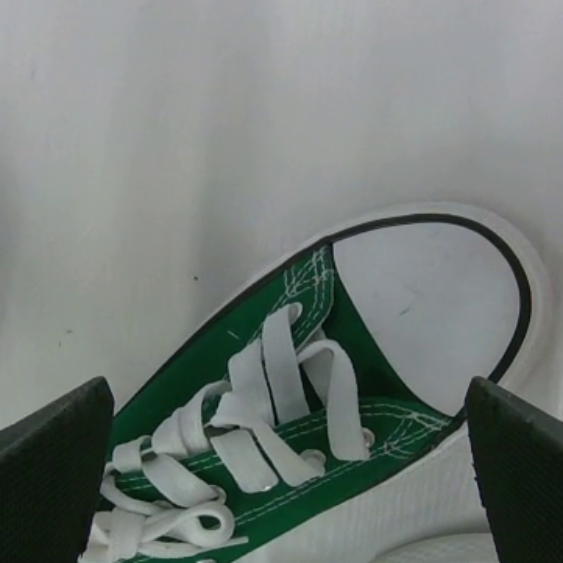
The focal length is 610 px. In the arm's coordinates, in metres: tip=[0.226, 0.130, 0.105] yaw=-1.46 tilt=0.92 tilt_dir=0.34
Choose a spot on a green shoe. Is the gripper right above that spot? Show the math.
Green shoe: pixel (312, 400)
Going straight down, the gripper lands at: (326, 376)
Error right in the image: about -0.007 m
Error up in the image: about -0.008 m
Image right, in the arm's axes = (cos(yaw), sin(yaw)) = (cos(-1.46), sin(-1.46)) = (0.111, -0.994)
Image up, in the arm's axes = (-sin(yaw), cos(yaw)) = (0.994, 0.111)
Move = error right * image right + error up * image up = -0.007 * (0.111, -0.994) + (-0.008) * (0.994, 0.111) = (-0.009, 0.006) m
Goal = tip + move = (0.226, 0.130) + (-0.009, 0.006) = (0.217, 0.136) m
Length of the move = sqrt((-0.009)^2 + 0.006^2) = 0.011 m
Lined up (within 0.02 m)? 0.011 < 0.02, so yes
